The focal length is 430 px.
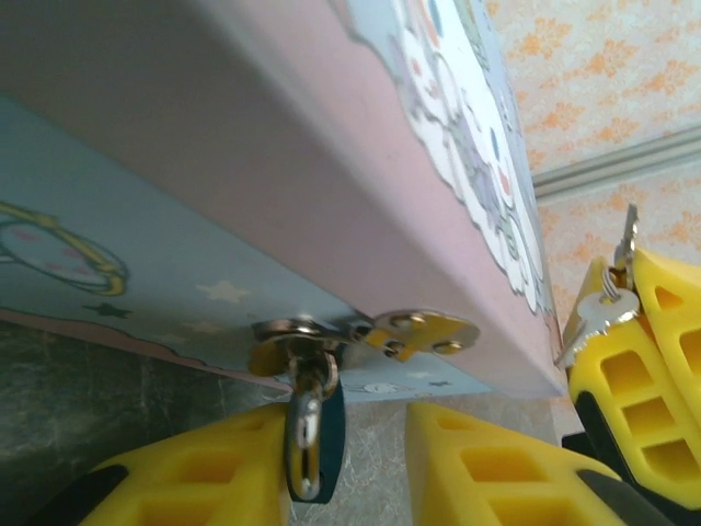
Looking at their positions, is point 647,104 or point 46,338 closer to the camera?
point 46,338

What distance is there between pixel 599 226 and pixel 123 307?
73.6 cm

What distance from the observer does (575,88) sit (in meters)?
0.550

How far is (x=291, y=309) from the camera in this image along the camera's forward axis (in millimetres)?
65

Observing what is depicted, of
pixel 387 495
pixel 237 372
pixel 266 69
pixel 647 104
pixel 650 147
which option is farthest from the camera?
pixel 650 147

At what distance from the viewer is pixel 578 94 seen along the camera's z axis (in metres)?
0.560

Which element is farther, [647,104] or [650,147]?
[650,147]

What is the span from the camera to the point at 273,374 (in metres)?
0.087

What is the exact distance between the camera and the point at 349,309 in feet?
0.206

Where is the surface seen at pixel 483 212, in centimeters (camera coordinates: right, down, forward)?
(2.2, -0.8, 6.9)

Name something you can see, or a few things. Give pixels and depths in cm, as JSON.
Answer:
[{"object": "padlock", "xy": [319, 444], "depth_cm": 7.6}, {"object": "tin", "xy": [330, 164], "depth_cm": 3.6}, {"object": "key", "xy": [597, 312], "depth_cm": 11.4}, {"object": "hasp", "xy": [378, 330], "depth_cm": 6.7}]

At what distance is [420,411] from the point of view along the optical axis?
85 mm

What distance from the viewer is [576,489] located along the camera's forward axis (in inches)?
2.31

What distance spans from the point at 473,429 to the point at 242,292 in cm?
4.9

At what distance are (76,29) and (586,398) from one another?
0.444 feet

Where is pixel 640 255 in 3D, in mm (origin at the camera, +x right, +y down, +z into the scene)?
(77, -2, 112)

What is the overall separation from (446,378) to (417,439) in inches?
1.00

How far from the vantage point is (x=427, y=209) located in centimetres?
4.6
